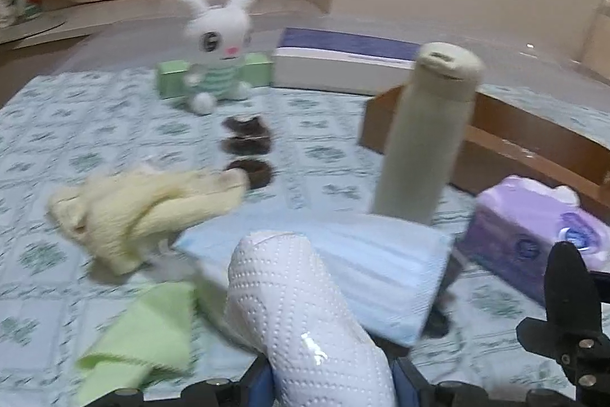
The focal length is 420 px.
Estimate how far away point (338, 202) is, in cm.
42.9
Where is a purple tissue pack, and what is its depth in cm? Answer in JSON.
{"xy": [539, 233], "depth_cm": 33.0}
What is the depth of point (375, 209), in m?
0.41
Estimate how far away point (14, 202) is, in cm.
35.3
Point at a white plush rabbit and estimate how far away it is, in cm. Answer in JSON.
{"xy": [218, 53], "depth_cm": 51.6}
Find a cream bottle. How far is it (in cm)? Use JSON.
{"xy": [427, 143], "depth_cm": 34.8}
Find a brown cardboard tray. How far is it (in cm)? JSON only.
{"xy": [545, 155], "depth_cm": 58.7}
